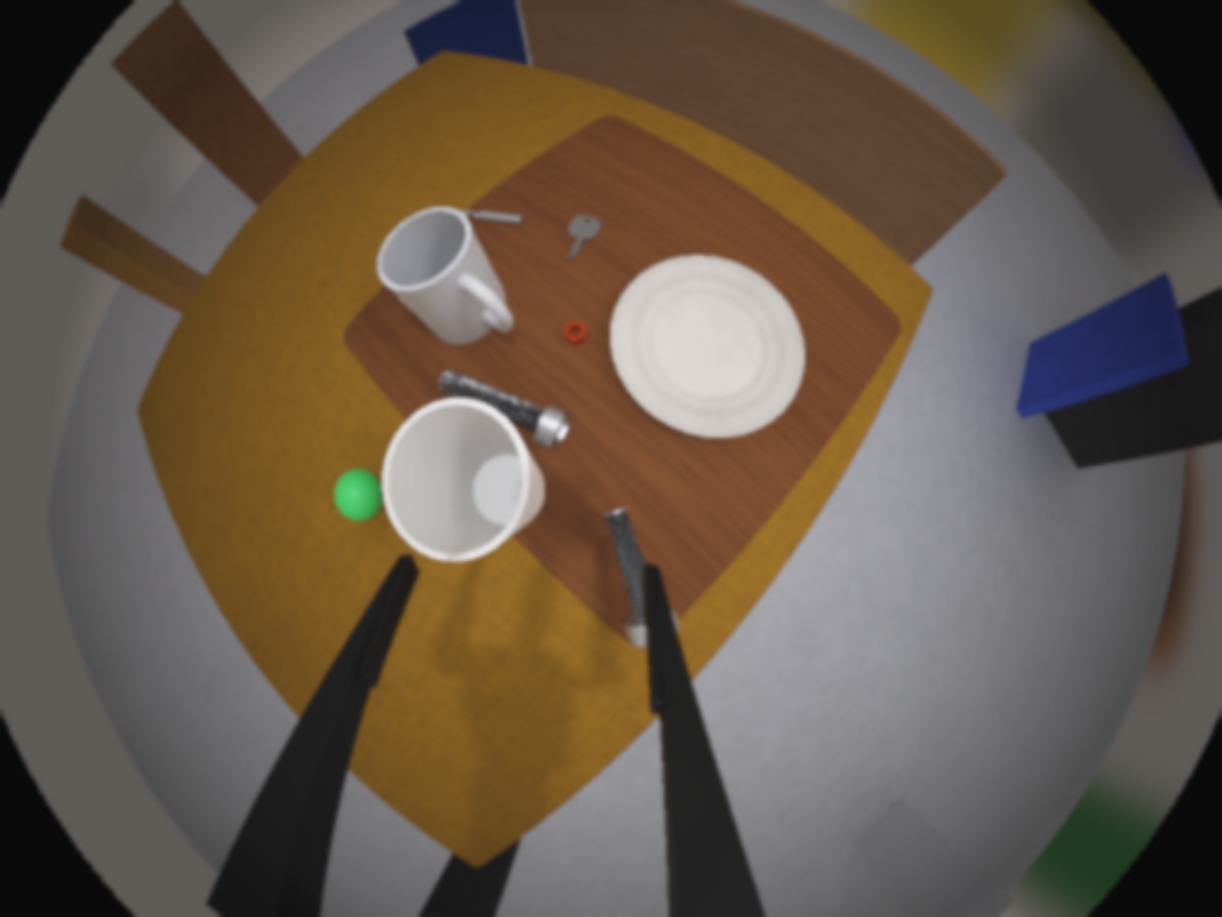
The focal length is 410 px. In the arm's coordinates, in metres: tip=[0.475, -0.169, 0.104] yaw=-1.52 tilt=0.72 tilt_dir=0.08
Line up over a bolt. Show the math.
Bolt: pixel (631, 574)
Spot straight below the gripper: (582, 535)
Gap right in the picture ≈ 0.036 m
Gap up in the picture ≈ -0.026 m
Picture right, in the arm's axes = (cos(yaw), sin(yaw)) = (cos(-1.52), sin(-1.52)) = (0.051, -0.999)
Picture up, in the arm's axes = (-sin(yaw), cos(yaw)) = (0.999, 0.051)
Move = gap right × picture right + gap up × picture up = 0.036 × (0.051, -0.999) + (-0.026) × (0.999, 0.051) = (-0.024, -0.037) m
Goal = tip + move = (0.475, -0.169) + (-0.024, -0.037) = (0.451, -0.206) m
Distance to move = √((-0.024)² + (-0.037)²) = 0.044 m
Lined up to begin with (within 0.02 m)? 0.044 ≥ 0.02, so no
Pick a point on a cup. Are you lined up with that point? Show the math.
Cup: pixel (459, 481)
Spot straight below the gripper: (582, 535)
Gap right in the picture ≈ -0.089 m
Gap up in the picture ≈ 0.038 m
Picture right, in the arm's axes = (cos(yaw), sin(yaw)) = (cos(-1.52), sin(-1.52)) = (0.051, -0.999)
Picture up, in the arm's axes = (-sin(yaw), cos(yaw)) = (0.999, 0.051)
Move = gap right × picture right + gap up × picture up = -0.089 × (0.051, -0.999) + 0.038 × (0.999, 0.051) = (0.033, 0.091) m
Goal = tip + move = (0.475, -0.169) + (0.033, 0.091) = (0.508, -0.078) m
Distance to move = √(0.033² + 0.091²) = 0.097 m
Lined up (within 0.02 m)? 0.097 ≥ 0.02, so no
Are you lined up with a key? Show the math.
Key: pixel (583, 232)
Spot straight below the gripper: (582, 535)
Gap right in the picture ≈ -0.006 m
Gap up in the picture ≈ 0.266 m
Picture right, in the arm's axes = (cos(yaw), sin(yaw)) = (cos(-1.52), sin(-1.52)) = (0.051, -0.999)
Picture up, in the arm's axes = (-sin(yaw), cos(yaw)) = (0.999, 0.051)
Move = gap right × picture right + gap up × picture up = -0.006 × (0.051, -0.999) + 0.266 × (0.999, 0.051) = (0.265, 0.020) m
Goal = tip + move = (0.475, -0.169) + (0.265, 0.020) = (0.740, -0.149) m
Distance to move = √(0.265² + 0.020²) = 0.266 m
Lined up (within 0.02 m)? 0.266 ≥ 0.02, so no
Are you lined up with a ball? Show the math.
Ball: pixel (359, 495)
Spot straight below the gripper: (582, 535)
Gap right in the picture ≈ -0.173 m
Gap up in the picture ≈ 0.024 m
Picture right, in the arm's axes = (cos(yaw), sin(yaw)) = (cos(-1.52), sin(-1.52)) = (0.051, -0.999)
Picture up, in the arm's axes = (-sin(yaw), cos(yaw)) = (0.999, 0.051)
Move = gap right × picture right + gap up × picture up = -0.173 × (0.051, -0.999) + 0.024 × (0.999, 0.051) = (0.015, 0.174) m
Goal = tip + move = (0.475, -0.169) + (0.015, 0.174) = (0.490, 0.005) m
Distance to move = √(0.015² + 0.174²) = 0.175 m
Lined up (within 0.02 m)? 0.175 ≥ 0.02, so no
